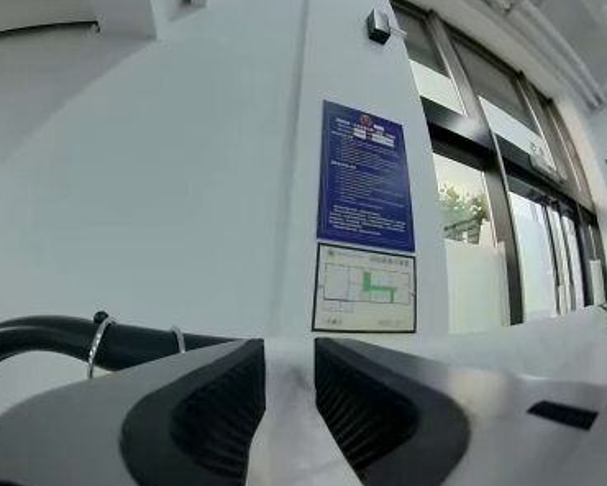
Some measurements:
Prompt: What's the distance to the point at 410,36 from the camera position?
Response: 181.0 cm

Prompt: How much distance separates the camera from the point at 225,115?
Response: 61.1 cm

Prompt: distance from the point at 114,237 to the point at 332,28?
Response: 111.0 cm

